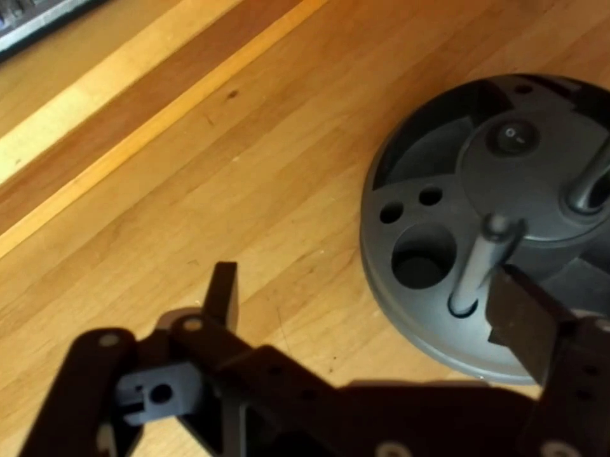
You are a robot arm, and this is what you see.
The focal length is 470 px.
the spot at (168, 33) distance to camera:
19.9 cm.
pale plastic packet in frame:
No.
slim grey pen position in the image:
(476, 270)
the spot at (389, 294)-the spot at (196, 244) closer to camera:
The spot at (389, 294).
